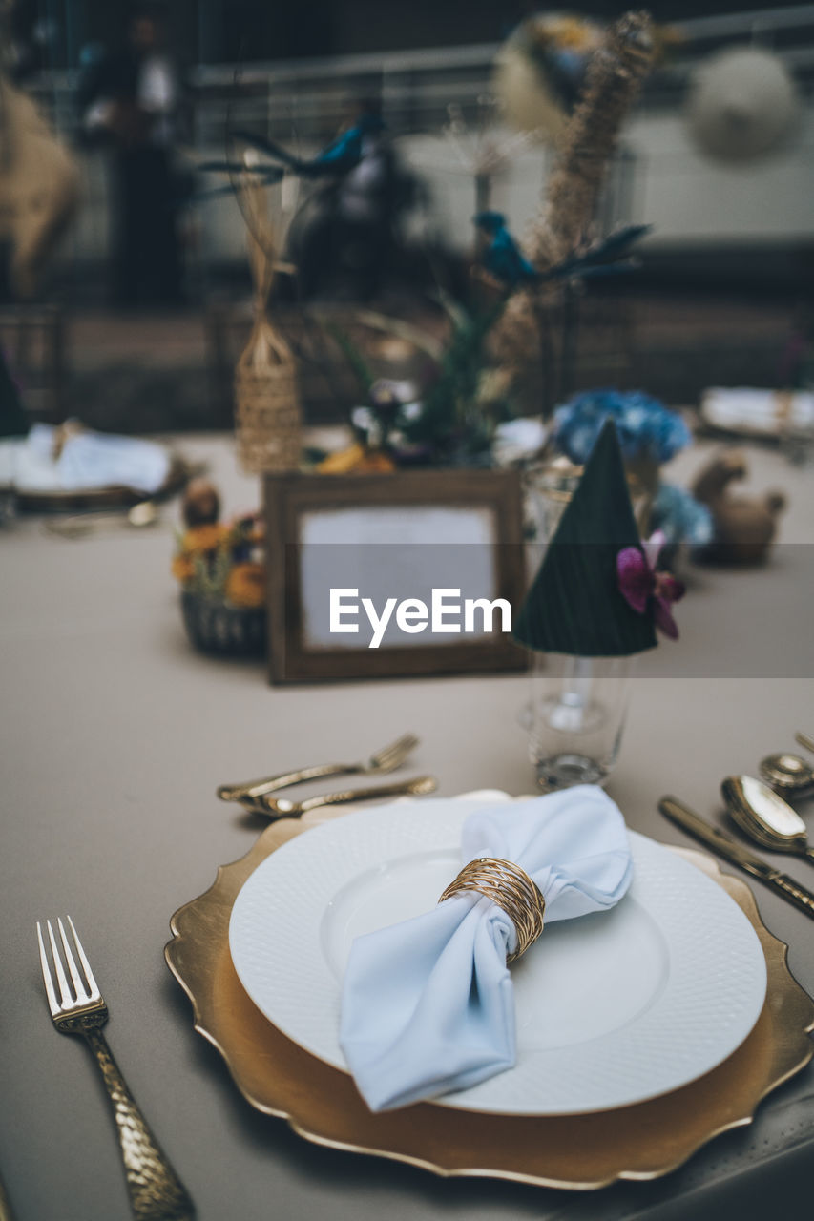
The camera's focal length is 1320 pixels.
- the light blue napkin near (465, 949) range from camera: 60.6 centimeters.
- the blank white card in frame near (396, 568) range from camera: 100.9 centimeters.
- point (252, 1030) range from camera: 61.2 centimeters.
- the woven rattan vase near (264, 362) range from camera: 127.9 centimeters.
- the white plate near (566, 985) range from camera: 63.1 centimeters.
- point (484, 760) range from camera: 87.0 centimeters.
